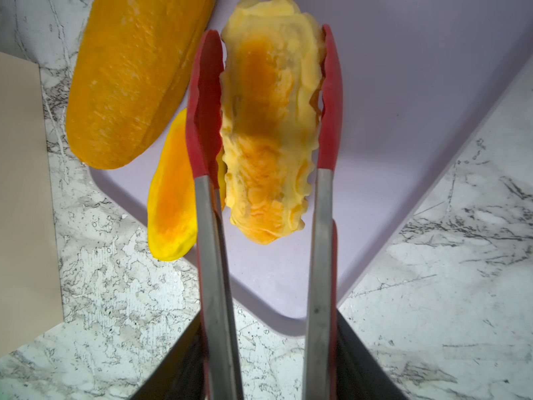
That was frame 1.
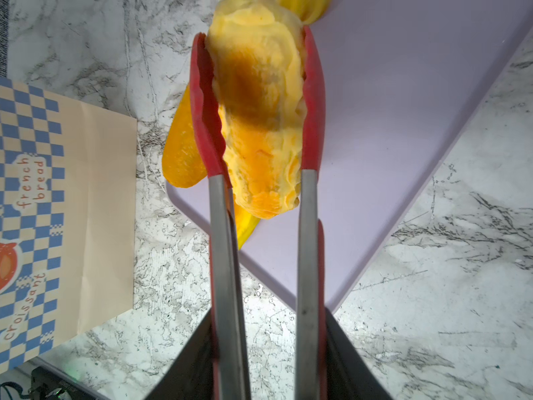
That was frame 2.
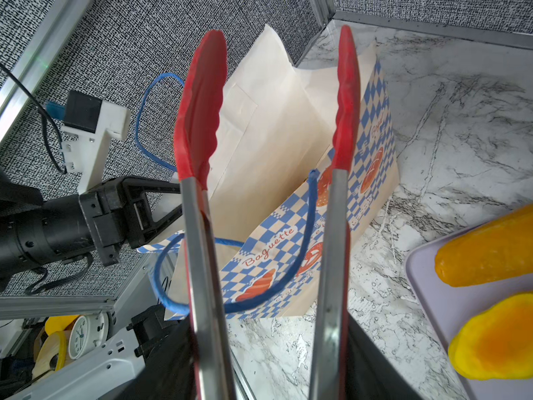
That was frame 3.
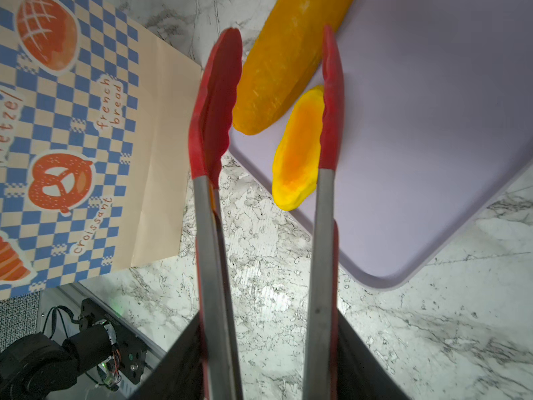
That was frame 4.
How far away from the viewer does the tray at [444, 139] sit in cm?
20.3 centimeters
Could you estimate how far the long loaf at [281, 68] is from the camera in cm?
22.5 centimeters
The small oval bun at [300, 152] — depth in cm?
22.3 centimeters
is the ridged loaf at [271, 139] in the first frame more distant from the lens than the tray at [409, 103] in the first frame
no
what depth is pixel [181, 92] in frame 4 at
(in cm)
31.0 centimeters
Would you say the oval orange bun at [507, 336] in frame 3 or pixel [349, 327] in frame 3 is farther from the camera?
the oval orange bun at [507, 336] in frame 3
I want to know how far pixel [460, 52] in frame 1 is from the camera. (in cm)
14.6 centimeters
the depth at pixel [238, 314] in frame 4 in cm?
31.6 centimeters
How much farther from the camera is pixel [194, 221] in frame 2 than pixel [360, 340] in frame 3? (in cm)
22.7 centimeters
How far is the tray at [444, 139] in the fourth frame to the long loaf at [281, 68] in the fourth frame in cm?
16.7 centimeters
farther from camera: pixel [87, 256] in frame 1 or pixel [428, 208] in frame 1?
pixel [87, 256] in frame 1
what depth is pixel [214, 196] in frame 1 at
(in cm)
8.2 centimeters
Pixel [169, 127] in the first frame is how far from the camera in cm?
20.6 centimeters
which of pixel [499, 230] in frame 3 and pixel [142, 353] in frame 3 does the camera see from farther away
pixel [142, 353] in frame 3
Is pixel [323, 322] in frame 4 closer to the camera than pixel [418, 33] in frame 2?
yes
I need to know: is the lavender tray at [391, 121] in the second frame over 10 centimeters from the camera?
yes
